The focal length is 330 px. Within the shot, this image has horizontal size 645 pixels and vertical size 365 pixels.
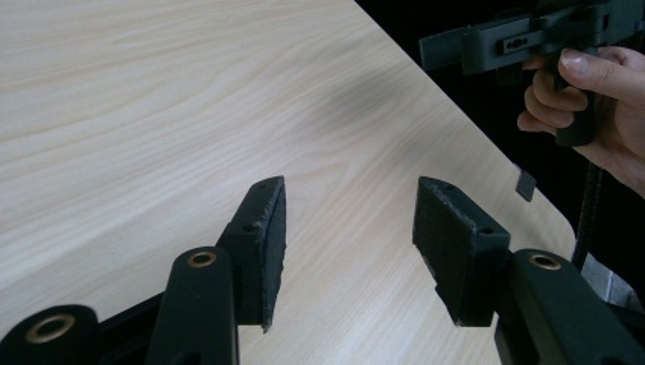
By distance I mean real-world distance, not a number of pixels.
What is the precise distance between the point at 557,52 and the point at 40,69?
35.7 cm

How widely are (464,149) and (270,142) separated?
23.3 cm

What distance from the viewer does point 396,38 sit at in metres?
0.46

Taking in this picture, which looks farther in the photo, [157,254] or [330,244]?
[330,244]

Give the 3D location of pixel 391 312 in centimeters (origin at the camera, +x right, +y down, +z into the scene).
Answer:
(5.1, 9.5, 24.2)

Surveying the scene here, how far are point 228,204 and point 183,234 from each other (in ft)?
0.12

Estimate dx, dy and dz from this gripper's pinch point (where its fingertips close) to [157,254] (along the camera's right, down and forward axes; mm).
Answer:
(-108, 36, 83)

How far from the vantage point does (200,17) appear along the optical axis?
30.6cm

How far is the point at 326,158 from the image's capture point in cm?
28.7

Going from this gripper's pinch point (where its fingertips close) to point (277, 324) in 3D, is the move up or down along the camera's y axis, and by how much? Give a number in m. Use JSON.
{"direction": "down", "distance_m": 0.081}

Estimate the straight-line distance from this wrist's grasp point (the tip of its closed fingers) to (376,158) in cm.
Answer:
20.6

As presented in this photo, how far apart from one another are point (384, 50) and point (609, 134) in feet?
0.82

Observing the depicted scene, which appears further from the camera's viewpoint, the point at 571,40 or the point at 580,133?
the point at 580,133

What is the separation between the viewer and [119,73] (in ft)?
0.80

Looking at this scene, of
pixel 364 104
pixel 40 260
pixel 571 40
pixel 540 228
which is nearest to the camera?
pixel 40 260

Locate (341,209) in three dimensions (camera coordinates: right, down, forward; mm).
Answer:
(15, 21, 269)

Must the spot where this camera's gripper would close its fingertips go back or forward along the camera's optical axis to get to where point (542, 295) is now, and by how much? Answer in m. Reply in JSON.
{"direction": "back", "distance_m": 0.063}

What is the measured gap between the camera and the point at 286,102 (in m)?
0.30

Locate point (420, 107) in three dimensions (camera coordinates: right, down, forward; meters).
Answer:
(0.114, -0.088, 0.384)

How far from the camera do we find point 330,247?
247 mm

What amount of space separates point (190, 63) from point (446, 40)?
20.6cm

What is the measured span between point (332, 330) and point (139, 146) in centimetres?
18.0

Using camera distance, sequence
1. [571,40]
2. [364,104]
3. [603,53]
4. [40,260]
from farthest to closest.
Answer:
1. [364,104]
2. [603,53]
3. [571,40]
4. [40,260]

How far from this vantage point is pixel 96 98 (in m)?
0.23

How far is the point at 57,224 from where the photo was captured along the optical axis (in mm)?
183

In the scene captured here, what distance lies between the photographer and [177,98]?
0.25 metres

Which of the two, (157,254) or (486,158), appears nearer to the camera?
(157,254)
